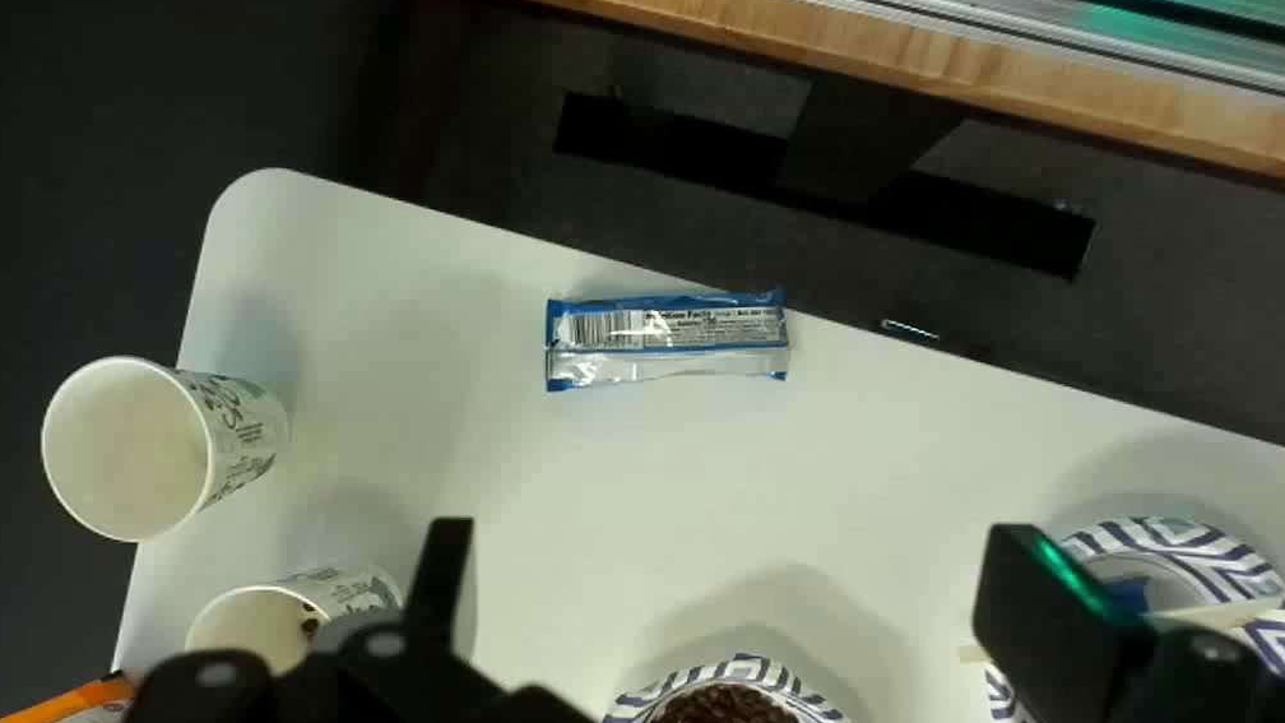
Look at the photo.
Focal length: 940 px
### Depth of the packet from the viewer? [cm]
Relative to the camera, the packet sits at a depth of 48.1cm.

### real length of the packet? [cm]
Tip to tip, the packet measures about 12.8cm.

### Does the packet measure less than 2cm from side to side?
No

